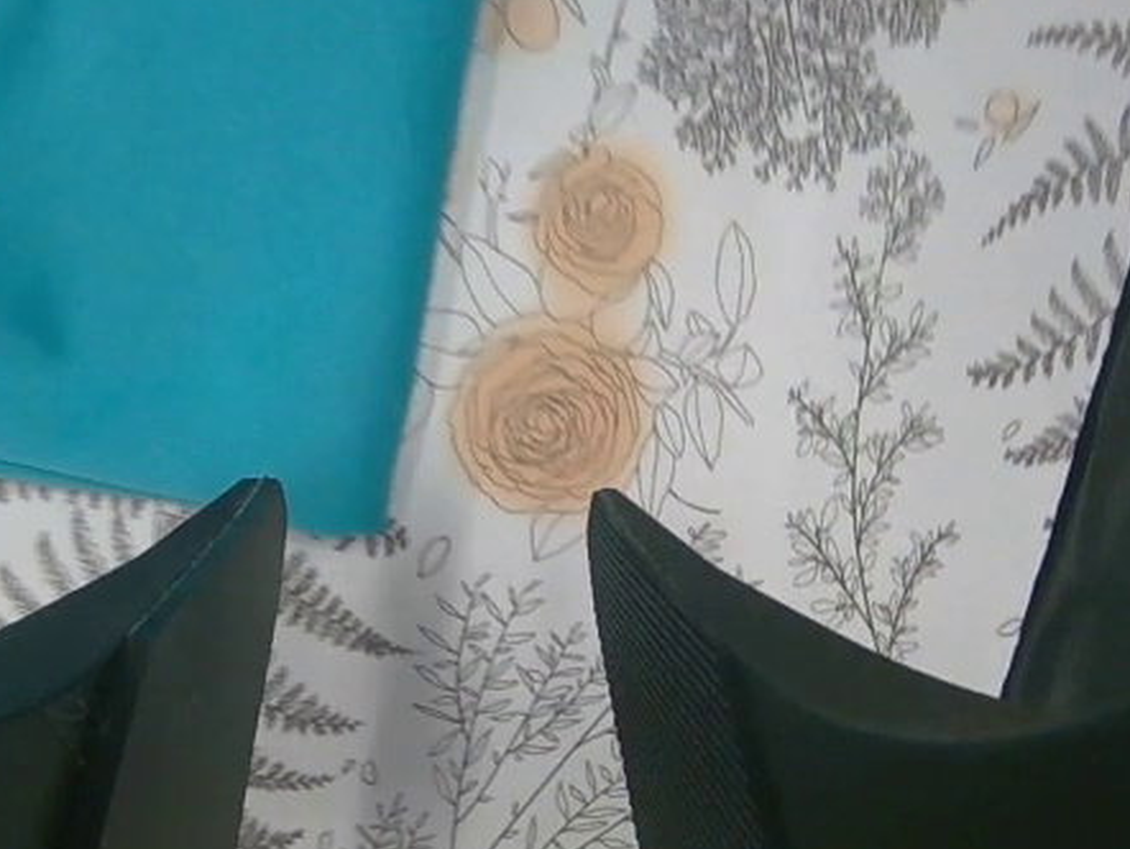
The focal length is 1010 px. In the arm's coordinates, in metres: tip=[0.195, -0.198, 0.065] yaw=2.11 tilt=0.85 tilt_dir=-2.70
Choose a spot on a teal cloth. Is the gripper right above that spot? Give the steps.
Teal cloth: pixel (52, 70)
Going straight down, the gripper lands at: (402, 467)
Error right in the image ≈ -0.066 m
Error up in the image ≈ 0.075 m
Image right, in the arm's axes = (cos(yaw), sin(yaw)) = (cos(2.11), sin(2.11)) = (-0.513, 0.858)
Image up, in the arm's axes = (-sin(yaw), cos(yaw)) = (-0.858, -0.513)
Move = error right · image right + error up · image up = -0.066 · (-0.513, 0.858) + 0.075 · (-0.858, -0.513) = (-0.030, -0.095) m
New position = tip + move = (0.195, -0.198) + (-0.030, -0.095) = (0.165, -0.293) m
Distance to move = √((-0.030)² + (-0.095)²) = 0.100 m
Lined up (within 0.02 m)? 0.100 ≥ 0.02, so no
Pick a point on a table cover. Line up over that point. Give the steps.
Table cover: pixel (834, 31)
Going straight down, the gripper lands at: (402, 467)
Error right in the image ≈ 0.088 m
Error up in the image ≈ 0.091 m
Image right, in the arm's axes = (cos(yaw), sin(yaw)) = (cos(2.11), sin(2.11)) = (-0.513, 0.858)
Image up, in the arm's axes = (-sin(yaw), cos(yaw)) = (-0.858, -0.513)
Move = error right · image right + error up · image up = 0.088 · (-0.513, 0.858) + 0.091 · (-0.858, -0.513) = (-0.123, 0.029) m
New position = tip + move = (0.195, -0.198) + (-0.123, 0.029) = (0.072, -0.169) m
Distance to move = √((-0.123)² + 0.029²) = 0.126 m
Lined up already (within 0.02 m)? 0.126 ≥ 0.02, so no
